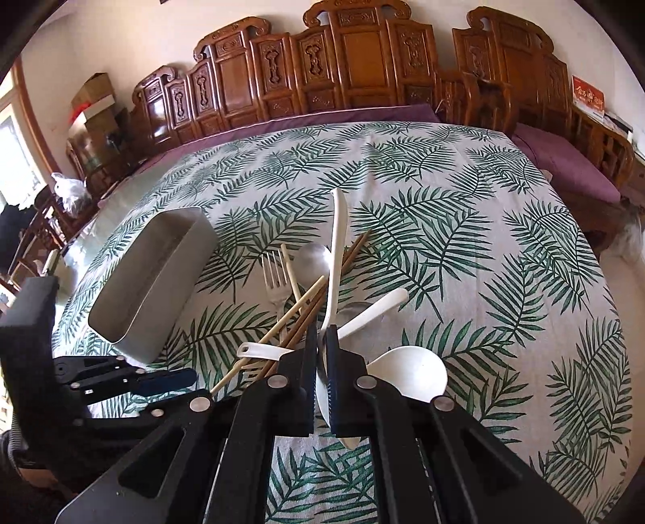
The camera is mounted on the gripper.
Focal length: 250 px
Which is nearer in depth, pixel x=256, y=79 or pixel x=517, y=397?
Pixel x=517, y=397

How far away from the viewer does pixel x=273, y=283 sit?
About 25.9 cm

For this image, is pixel x=475, y=423 less than 3 cm away from the camera? Yes or no?
No

How much extra distance from the camera does pixel x=119, y=312 have compared with pixel x=334, y=345?
About 15.9 cm

Depth of pixel x=138, y=128 from the viewer?
About 129.8 cm

How far is pixel x=475, y=423 located from pixel x=334, y=345?
About 6.8 cm

